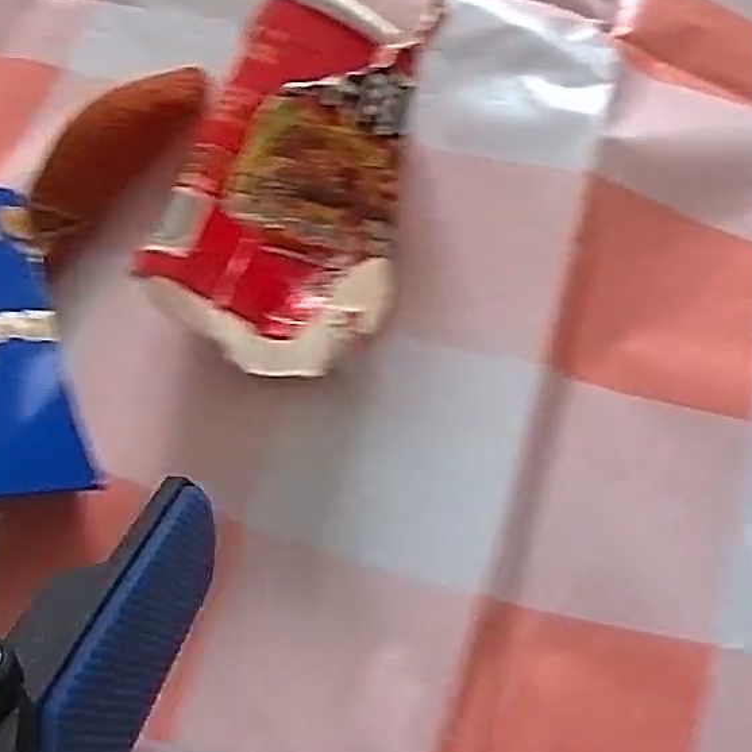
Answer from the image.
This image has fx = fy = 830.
**Give your best guess for how wide the red snack packet is.**
Roughly 4.9 cm.

**If I'm looking through this camera, how far away is the red snack packet?**
About 17.3 cm from the camera.

